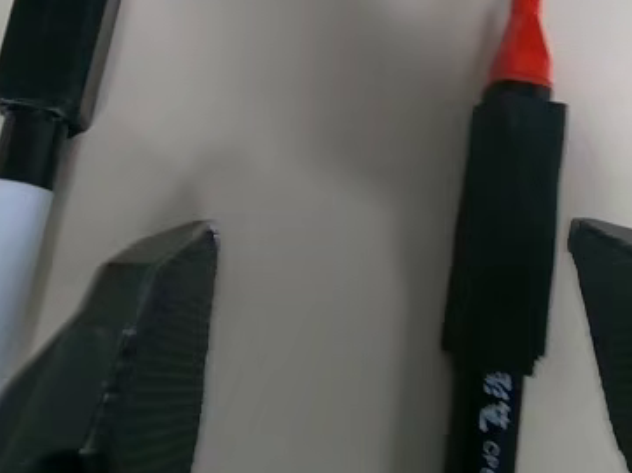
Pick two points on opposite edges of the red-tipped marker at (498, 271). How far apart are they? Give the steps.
Physical size: about 1.6 cm
Edge pixels: (451, 266), (552, 277)
Apparent size = sqrt((552 - 451)^2 + (277 - 266)^2) = 102 px
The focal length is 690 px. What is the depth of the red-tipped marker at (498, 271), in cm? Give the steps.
Distance from the camera = focal length * physical size / apparent size = 690 * 1.6 / 102 = 10.8 cm
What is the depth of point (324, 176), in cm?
11.4
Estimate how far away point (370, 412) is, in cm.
10.7
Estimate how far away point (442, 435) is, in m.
0.11
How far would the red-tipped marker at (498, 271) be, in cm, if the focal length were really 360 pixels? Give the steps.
Distance from the camera = focal length * physical size / apparent size = 360 * 1.6 / 102 = 5.6 cm
